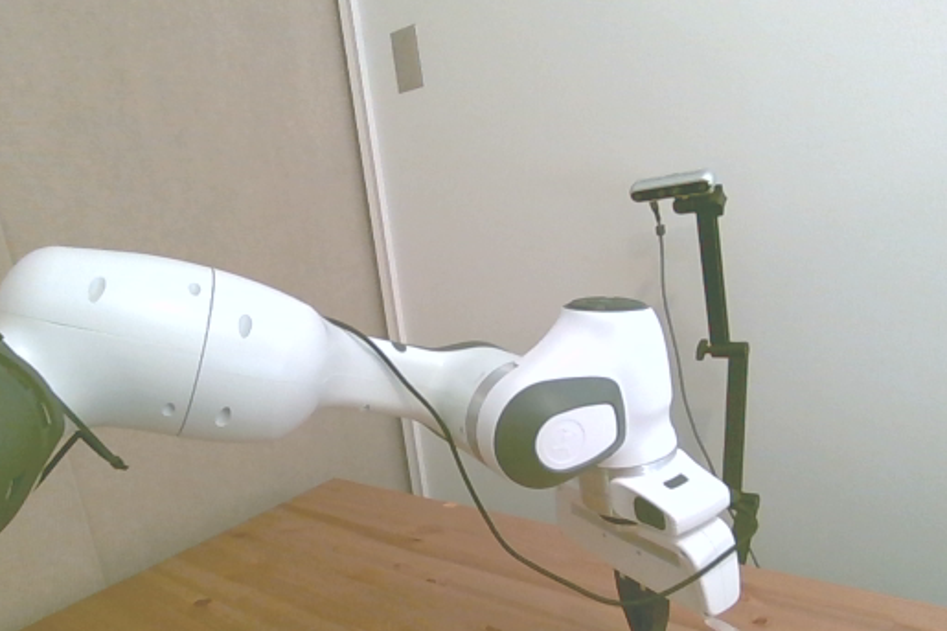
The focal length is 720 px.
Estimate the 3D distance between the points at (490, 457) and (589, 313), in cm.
13.3
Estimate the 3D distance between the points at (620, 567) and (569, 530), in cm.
6.5
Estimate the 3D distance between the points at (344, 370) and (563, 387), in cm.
16.7
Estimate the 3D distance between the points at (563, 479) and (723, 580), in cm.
15.4
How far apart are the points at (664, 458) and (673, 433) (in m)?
0.025
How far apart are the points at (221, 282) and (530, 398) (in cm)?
22.6
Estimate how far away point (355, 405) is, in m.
0.583
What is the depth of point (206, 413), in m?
0.417
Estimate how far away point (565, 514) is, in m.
0.711
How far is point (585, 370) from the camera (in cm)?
54.1
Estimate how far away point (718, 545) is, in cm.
56.0
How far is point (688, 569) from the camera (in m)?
0.573
